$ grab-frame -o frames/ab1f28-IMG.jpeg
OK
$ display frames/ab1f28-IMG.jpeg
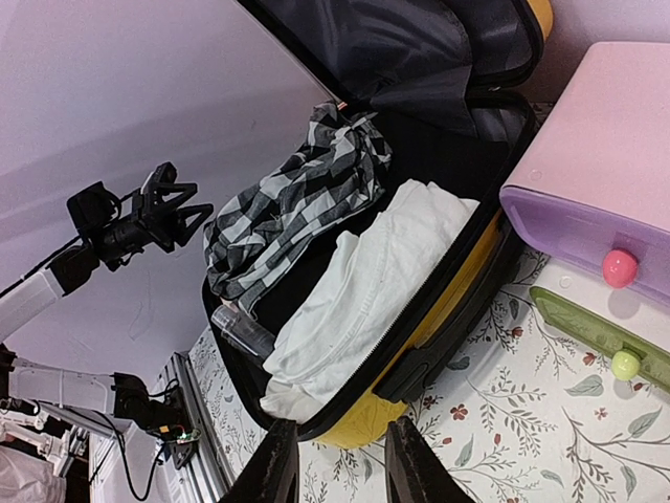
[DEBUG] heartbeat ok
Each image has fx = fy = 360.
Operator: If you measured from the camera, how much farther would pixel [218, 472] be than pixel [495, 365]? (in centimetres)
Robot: Something like 15.5cm.
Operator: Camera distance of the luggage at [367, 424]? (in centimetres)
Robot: It's roughly 29.0cm from the lens.
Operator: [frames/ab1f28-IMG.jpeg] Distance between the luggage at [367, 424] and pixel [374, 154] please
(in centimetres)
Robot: ~32.5cm
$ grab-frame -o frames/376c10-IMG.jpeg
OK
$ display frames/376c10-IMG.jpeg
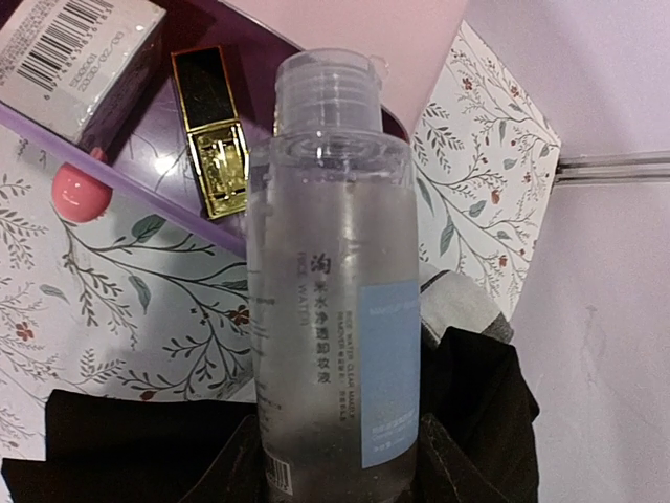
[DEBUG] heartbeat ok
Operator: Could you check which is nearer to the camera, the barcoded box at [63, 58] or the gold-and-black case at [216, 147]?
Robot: The closer one is the barcoded box.
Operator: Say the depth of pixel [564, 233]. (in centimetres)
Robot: About 44.5cm from the camera.
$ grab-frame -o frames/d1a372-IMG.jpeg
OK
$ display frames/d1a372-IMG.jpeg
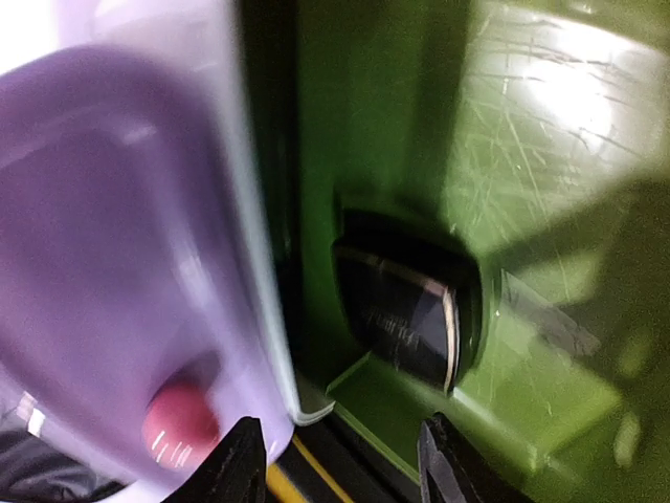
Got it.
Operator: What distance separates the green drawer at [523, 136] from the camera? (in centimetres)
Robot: 8.9cm.
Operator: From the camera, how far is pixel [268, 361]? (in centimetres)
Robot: Depth: 11.5cm.
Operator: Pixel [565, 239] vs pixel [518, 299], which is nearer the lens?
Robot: The nearer one is pixel [565, 239].
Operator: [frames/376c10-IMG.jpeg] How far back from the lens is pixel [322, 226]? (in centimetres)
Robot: Around 6.7cm.
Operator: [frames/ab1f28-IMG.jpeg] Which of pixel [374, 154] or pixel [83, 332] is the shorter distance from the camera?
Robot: That would be pixel [374, 154].
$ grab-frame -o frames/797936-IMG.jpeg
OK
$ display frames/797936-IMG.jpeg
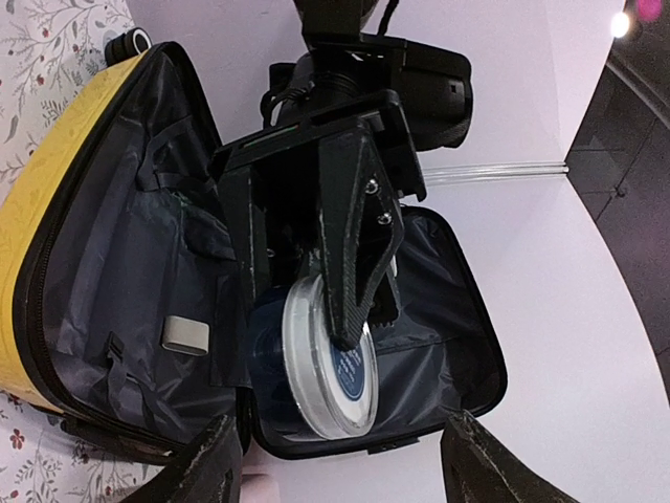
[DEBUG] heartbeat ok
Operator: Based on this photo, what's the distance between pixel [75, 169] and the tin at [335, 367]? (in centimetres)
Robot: About 19.8cm.
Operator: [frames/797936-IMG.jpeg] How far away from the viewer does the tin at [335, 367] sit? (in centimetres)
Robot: I'd say 11.1cm.
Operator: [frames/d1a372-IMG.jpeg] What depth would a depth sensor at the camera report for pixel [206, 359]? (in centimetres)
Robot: About 9.4cm from the camera.
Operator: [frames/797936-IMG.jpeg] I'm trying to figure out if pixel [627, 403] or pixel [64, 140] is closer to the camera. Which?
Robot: It looks like pixel [64, 140] is nearer.
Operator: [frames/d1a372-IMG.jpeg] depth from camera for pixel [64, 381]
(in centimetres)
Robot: About 6.4cm from the camera.
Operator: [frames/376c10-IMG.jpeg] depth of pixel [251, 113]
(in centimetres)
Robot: I'd say 14.5cm.
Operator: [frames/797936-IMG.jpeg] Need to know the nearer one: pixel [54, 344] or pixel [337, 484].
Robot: Looks like pixel [54, 344].
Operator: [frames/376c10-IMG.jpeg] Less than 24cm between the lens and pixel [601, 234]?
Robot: no
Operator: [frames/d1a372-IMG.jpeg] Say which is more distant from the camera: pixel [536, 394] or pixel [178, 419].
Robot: Pixel [536, 394] is farther.
